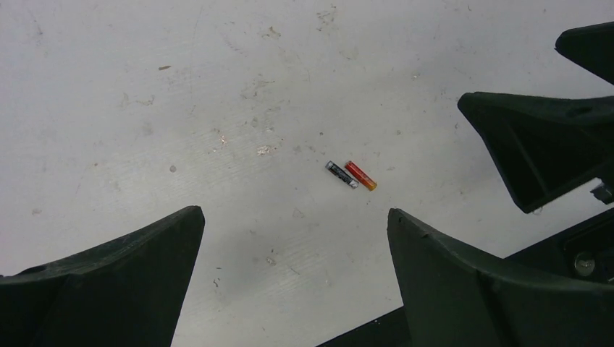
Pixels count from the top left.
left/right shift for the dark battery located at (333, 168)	Right by 1.4in.
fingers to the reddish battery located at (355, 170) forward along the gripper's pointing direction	5.9in.
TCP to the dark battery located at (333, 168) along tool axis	5.9in.
